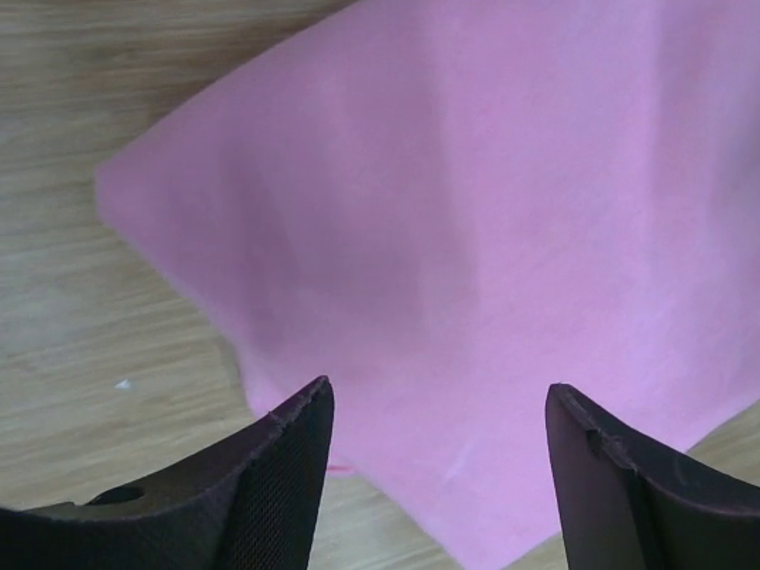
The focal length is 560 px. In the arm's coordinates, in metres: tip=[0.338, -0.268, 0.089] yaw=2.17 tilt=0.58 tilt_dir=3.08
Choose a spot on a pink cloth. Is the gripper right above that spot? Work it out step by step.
Pink cloth: at (485, 191)
Going straight down, the gripper lands at: (393, 323)
Offset right in the picture: about 0.033 m
Offset up in the picture: about 0.042 m
Picture right, in the arm's axes = (cos(yaw), sin(yaw)) = (cos(2.17), sin(2.17)) = (-0.564, 0.826)
Picture up, in the arm's axes = (-sin(yaw), cos(yaw)) = (-0.826, -0.564)
Move = offset right * picture right + offset up * picture up = 0.033 * (-0.564, 0.826) + 0.042 * (-0.826, -0.564) = (-0.053, 0.004) m
Goal = tip + move = (0.338, -0.268) + (-0.053, 0.004) = (0.285, -0.264) m
Length of the move = sqrt((-0.053)^2 + 0.004^2) = 0.053 m
Lined up (within 0.02 m)? 0.053 >= 0.02, so no
